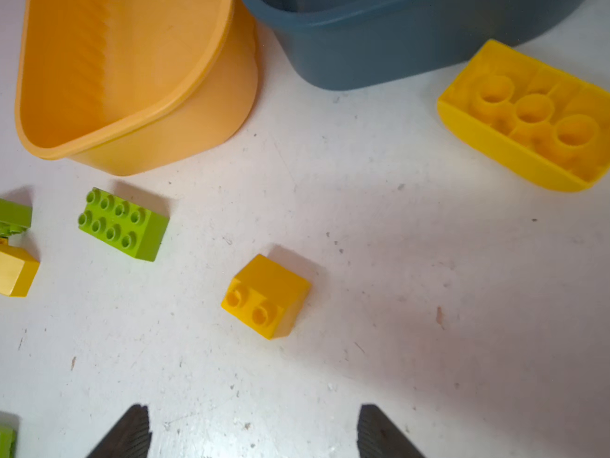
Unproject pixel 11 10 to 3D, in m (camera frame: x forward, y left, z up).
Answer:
(0.335, 0.359, 0.252)

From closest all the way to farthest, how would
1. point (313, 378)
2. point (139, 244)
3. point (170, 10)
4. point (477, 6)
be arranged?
point (477, 6), point (313, 378), point (139, 244), point (170, 10)

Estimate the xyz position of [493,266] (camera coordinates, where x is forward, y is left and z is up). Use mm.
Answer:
(158, -82, -16)

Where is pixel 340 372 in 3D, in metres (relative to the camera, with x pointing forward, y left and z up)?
(0.162, -0.016, -0.069)

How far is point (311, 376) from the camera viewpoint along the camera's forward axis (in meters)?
0.165

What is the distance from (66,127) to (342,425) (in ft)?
0.839

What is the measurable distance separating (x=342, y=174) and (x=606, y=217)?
4.27 inches

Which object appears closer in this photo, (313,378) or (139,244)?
(313,378)

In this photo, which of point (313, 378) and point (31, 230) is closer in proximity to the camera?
point (313, 378)

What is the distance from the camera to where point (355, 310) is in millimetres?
167

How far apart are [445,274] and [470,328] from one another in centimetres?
2.4

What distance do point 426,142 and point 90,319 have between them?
0.248m

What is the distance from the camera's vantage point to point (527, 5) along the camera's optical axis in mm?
142

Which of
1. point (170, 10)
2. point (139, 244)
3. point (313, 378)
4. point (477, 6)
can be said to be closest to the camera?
point (477, 6)

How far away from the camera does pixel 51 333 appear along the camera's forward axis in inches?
8.52

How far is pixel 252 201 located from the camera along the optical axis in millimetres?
195

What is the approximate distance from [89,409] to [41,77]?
0.226 m

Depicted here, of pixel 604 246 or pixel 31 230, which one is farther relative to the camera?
pixel 31 230

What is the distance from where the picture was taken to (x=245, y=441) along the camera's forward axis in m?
0.165

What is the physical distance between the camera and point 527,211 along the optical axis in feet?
0.525

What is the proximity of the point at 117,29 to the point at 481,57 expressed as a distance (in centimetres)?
28.2

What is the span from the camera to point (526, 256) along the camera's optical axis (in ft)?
0.512

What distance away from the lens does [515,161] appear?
0.504ft
